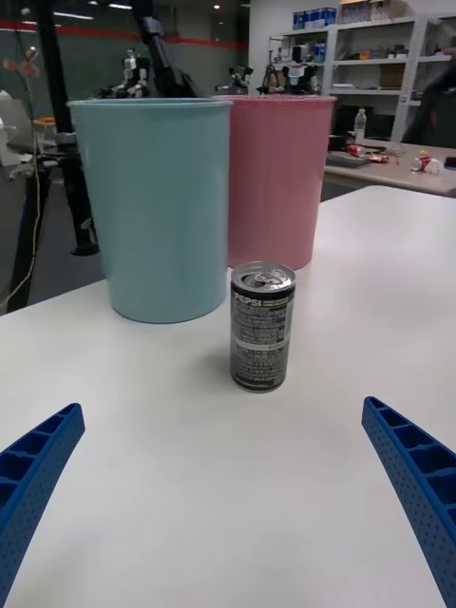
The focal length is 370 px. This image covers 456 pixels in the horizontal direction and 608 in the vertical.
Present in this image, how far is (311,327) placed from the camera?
41.7 cm

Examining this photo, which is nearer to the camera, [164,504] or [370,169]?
[164,504]

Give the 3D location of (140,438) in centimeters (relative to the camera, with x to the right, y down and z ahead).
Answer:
(-6.6, 10.1, 28.3)

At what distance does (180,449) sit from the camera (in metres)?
0.272

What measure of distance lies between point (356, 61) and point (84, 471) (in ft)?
24.972

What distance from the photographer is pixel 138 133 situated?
1.038ft

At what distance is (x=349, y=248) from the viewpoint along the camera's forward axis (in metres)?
0.622

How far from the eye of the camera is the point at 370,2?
5.848m

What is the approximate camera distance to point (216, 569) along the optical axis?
0.200 metres

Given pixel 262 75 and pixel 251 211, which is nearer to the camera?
pixel 251 211

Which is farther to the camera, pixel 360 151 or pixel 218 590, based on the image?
pixel 360 151

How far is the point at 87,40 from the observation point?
6.112m

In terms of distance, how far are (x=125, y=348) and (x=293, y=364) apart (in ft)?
0.562

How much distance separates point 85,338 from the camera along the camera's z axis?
0.400 m

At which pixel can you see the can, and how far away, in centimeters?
(261, 328), 29.4 centimeters

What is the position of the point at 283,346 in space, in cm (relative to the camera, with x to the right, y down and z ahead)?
(4.8, 3.4, 31.0)

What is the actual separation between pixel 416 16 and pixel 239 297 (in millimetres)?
7411

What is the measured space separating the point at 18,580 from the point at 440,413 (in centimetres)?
30.5
